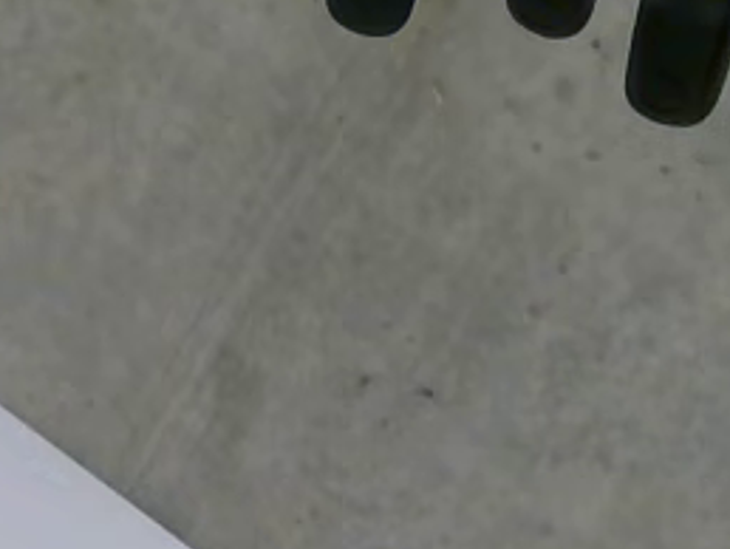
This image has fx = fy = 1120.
How much is the distance from pixel 714,502 to pixel 171,499? (in inches)

around 13.1 inches

Depth difference? pixel 165,4 vs. pixel 714,502. (in inches)

around 4.0 inches

distance from camera to pixel 171,499? (in inches)

around 27.9 inches

Distance from pixel 437,60 to pixel 120,222? (in inches)

around 8.8 inches

